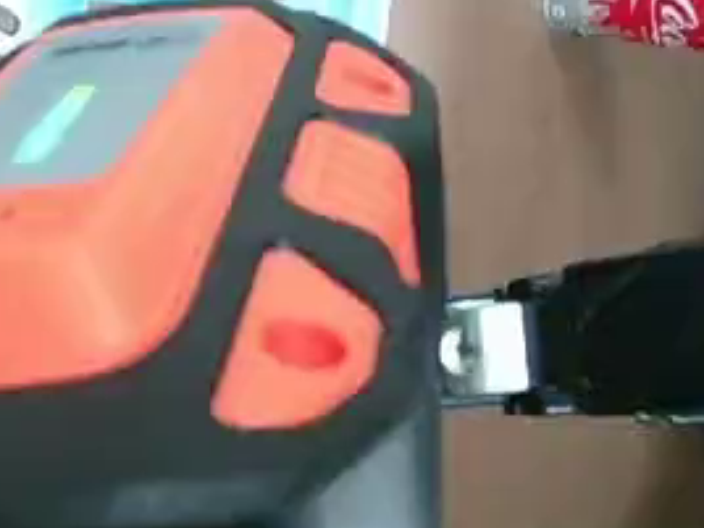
Prompt: Depth comparison between the red cola bottle at [689, 6] and the spot at pixel [421, 300]: which is farther?
Response: The red cola bottle at [689, 6] is more distant.

Prompt: Between the spot at pixel [342, 447] and the spot at pixel [9, 69], which is further from where the shot was taken?
Response: The spot at pixel [9, 69].

Prompt: Estimate how far from the lens the spot at pixel [679, 321] is. In mm, please.
Response: 240 mm from the camera.

Prompt: How far is the red cola bottle at [689, 6] located from the spot at pixel [537, 261], in mm?
Response: They're about 229 mm apart.

Prompt: Which is nearer in depth, the spot at pixel [416, 140] or the spot at pixel [537, 261]?
Response: That's the spot at pixel [416, 140].

Prompt: Work out how far the spot at pixel [442, 95] is from the camera's viewpoint. In mm, please.
Response: Its depth is about 689 mm.

